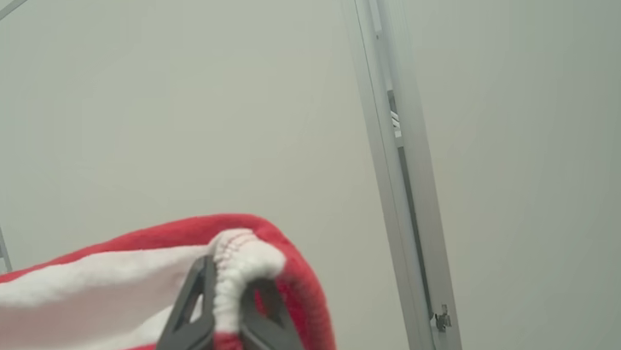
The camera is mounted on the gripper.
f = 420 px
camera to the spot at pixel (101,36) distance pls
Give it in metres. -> 0.81m, roughly.
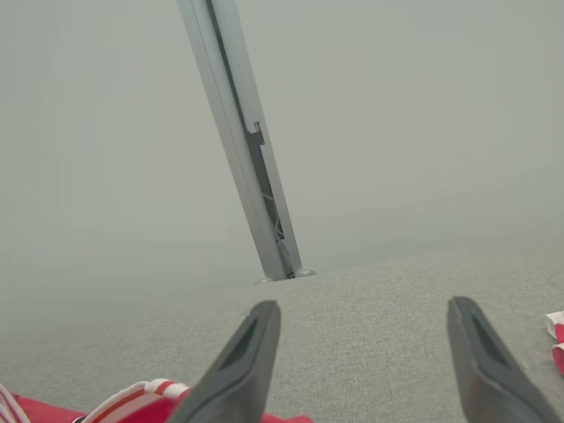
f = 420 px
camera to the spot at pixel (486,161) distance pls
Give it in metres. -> 0.65m, roughly.
